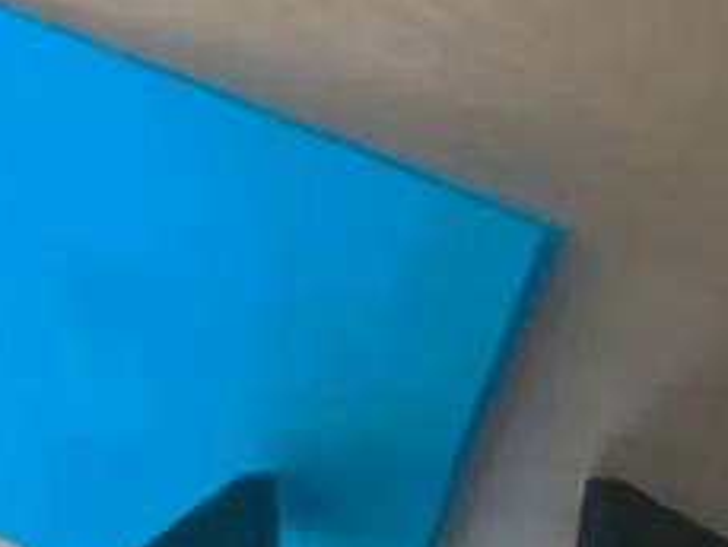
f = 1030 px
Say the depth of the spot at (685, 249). 3.5 inches.
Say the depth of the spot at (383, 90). 3.8 inches.
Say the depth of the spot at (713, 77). 3.3 inches.
